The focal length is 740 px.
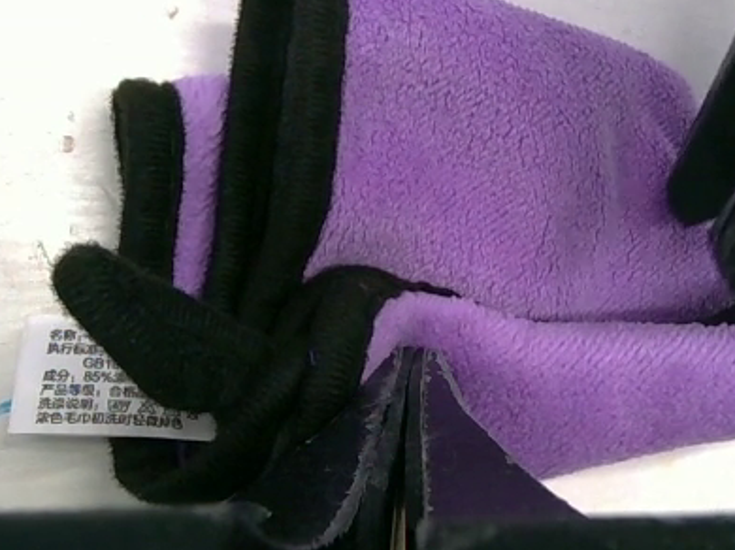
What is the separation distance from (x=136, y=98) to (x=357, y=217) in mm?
46

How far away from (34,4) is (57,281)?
0.189 ft

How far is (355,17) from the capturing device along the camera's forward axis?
13.8cm

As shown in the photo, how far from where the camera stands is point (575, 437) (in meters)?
0.152

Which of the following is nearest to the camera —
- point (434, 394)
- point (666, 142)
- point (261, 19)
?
point (434, 394)

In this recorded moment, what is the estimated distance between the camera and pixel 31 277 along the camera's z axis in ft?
0.458

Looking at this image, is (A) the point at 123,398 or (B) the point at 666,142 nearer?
(A) the point at 123,398

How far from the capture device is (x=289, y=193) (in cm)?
13.1

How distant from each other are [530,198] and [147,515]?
136mm

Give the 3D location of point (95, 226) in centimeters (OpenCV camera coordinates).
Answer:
(-5.1, -0.9, 14.5)

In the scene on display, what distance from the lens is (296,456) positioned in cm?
9.6

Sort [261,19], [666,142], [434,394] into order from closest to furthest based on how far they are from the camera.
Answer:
[434,394] < [261,19] < [666,142]

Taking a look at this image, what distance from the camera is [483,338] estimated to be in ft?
0.484

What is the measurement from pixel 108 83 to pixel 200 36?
22 mm

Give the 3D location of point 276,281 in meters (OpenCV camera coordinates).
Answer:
(-0.016, 0.001, 0.135)

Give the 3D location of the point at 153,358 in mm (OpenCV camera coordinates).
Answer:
(-34, 14, 125)

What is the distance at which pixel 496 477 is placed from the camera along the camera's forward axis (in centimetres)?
8.5

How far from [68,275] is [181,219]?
0.023 metres

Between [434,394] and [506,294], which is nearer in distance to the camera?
[434,394]

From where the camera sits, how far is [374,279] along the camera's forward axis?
0.141 metres

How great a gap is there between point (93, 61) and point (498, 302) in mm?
96

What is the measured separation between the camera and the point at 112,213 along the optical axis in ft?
0.481
